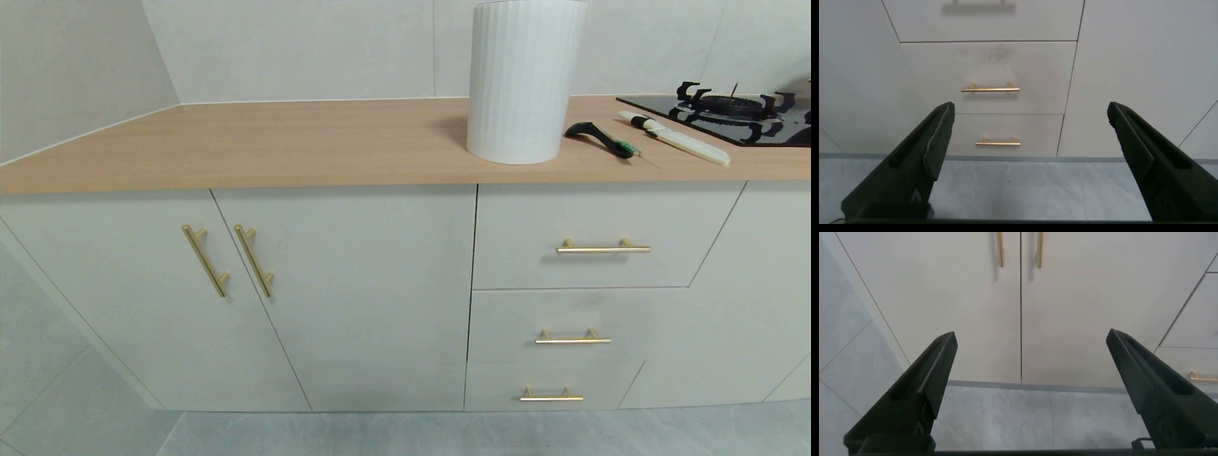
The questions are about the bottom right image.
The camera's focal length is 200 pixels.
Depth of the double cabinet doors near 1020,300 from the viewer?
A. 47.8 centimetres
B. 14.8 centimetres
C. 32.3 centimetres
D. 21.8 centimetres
A.
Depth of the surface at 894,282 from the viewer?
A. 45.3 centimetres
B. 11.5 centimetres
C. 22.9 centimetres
A.
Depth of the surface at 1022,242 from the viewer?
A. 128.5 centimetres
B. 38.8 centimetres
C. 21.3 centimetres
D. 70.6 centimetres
B.
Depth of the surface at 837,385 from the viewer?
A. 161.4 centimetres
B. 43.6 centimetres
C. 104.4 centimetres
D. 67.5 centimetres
B.
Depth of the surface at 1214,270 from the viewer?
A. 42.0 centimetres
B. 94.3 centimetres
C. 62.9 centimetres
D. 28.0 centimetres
A.
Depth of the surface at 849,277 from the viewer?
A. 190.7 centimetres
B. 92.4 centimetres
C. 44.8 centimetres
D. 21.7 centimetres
C.
